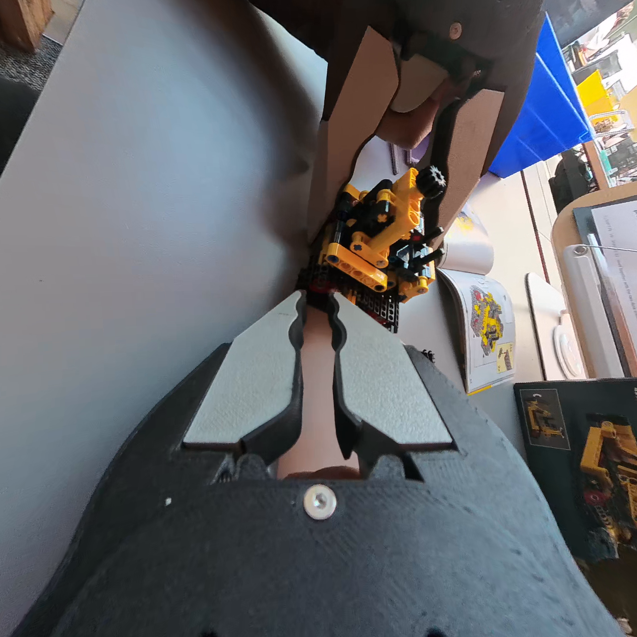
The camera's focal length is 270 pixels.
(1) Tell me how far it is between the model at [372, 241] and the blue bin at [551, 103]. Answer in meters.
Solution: 0.328 m
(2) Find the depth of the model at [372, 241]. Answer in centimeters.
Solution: 13.5 cm
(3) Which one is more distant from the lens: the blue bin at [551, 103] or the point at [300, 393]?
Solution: the blue bin at [551, 103]
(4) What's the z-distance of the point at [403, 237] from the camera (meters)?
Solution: 0.135 m
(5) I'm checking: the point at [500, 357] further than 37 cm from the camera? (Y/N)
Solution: N
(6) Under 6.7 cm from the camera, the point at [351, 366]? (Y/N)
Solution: N
